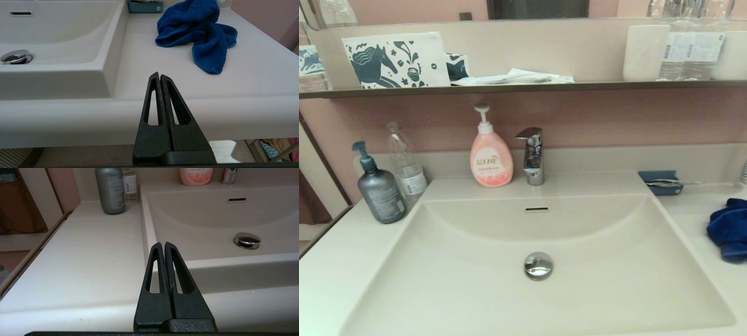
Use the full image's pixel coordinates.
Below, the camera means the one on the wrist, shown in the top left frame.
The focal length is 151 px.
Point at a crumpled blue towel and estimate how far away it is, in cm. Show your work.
Pixel: (198, 32)
Edges: (165, 11), (231, 46)
Span in pixels = √((231 − 165)² + (46 − 11)²) = 75 px
True span ≈ 17.6 cm
Depth = focal length × true span / span in pixels = 151 × 17.6 / 75 = 35.4 cm
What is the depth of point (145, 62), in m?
0.31
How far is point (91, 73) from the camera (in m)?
0.20
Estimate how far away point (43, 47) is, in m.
0.47
